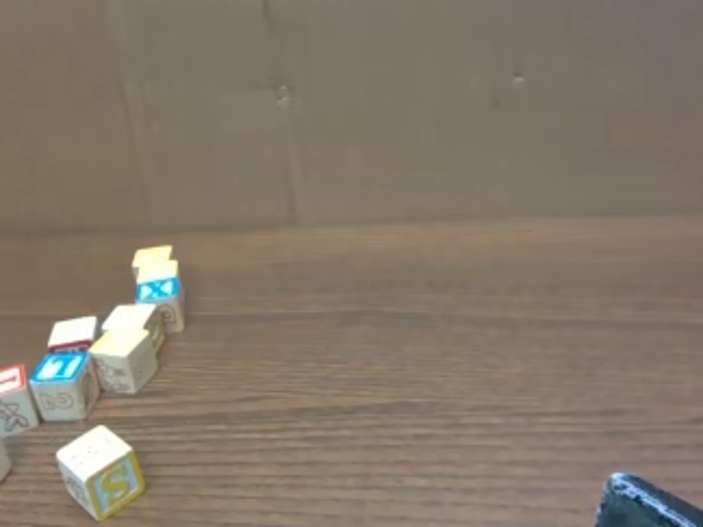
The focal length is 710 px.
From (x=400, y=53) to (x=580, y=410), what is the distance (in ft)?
1.026

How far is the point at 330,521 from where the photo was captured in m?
0.334

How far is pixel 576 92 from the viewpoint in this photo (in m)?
0.562

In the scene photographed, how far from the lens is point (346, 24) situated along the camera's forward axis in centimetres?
56.5

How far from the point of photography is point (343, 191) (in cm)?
62.9

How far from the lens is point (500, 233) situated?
0.593 metres

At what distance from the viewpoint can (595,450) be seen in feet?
1.199

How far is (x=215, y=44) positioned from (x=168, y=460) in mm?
363

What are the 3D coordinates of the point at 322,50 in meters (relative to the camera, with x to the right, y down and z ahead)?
(-0.025, -0.174, 0.577)

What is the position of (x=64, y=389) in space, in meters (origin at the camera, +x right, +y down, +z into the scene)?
(-0.173, 0.076, 0.403)

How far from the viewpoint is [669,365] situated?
422mm

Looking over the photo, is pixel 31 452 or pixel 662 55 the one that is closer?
pixel 31 452

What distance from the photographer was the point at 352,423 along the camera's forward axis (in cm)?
39.6

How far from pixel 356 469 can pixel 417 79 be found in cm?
33.4

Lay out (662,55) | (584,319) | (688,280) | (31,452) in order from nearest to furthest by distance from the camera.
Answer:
(31,452) < (584,319) < (688,280) < (662,55)

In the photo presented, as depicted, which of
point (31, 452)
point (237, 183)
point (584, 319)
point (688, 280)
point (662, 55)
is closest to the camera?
point (31, 452)

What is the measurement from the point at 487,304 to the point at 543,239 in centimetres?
11.0

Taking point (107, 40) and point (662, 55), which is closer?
point (662, 55)

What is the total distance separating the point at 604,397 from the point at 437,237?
23.0cm

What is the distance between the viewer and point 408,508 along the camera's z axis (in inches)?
13.33

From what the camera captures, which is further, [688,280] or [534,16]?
[534,16]

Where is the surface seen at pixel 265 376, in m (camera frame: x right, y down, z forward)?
(-0.055, 0.071, 0.442)

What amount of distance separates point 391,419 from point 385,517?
7.0 cm
